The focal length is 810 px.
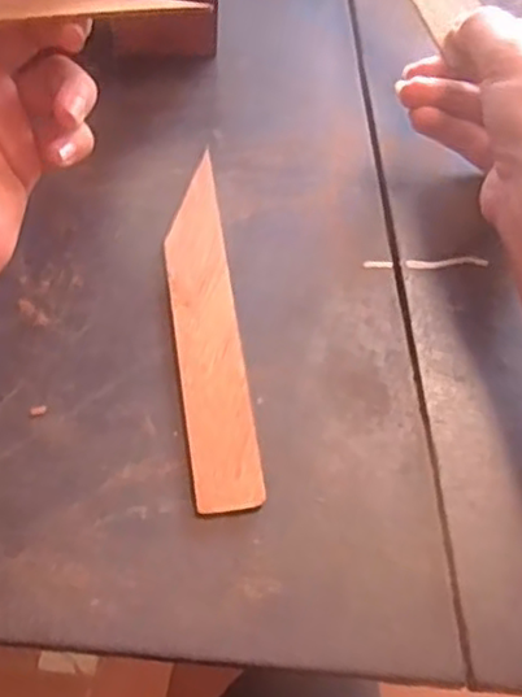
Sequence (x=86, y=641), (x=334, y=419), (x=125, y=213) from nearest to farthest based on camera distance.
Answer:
(x=86, y=641) < (x=334, y=419) < (x=125, y=213)

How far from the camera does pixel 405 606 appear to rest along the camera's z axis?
31.6 cm

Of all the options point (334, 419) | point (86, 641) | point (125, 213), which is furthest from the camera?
point (125, 213)

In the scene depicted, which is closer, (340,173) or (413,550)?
(413,550)

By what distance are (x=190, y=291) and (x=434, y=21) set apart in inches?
7.13

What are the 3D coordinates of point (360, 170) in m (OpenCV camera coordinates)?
(0.049, -0.088, 0.405)

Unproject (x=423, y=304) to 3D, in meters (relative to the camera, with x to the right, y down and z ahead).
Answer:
(0.073, -0.020, 0.372)

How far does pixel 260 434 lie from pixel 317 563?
57 mm

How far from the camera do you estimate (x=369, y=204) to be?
0.40 m

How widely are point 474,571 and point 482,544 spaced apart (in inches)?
0.45

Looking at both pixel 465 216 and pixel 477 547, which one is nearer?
pixel 477 547

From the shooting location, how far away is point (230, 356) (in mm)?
351

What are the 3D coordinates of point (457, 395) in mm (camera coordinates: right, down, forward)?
(84, 20, 353)

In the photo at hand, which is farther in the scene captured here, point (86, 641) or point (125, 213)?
point (125, 213)

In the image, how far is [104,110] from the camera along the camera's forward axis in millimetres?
408

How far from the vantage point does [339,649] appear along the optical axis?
30.7 centimetres

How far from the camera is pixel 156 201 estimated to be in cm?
38.4

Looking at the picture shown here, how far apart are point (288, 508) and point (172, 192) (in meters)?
0.16

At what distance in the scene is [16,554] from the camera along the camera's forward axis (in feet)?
1.02

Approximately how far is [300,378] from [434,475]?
0.07 metres

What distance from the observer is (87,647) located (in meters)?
0.30

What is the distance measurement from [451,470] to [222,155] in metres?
0.19

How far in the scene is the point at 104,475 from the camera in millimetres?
328
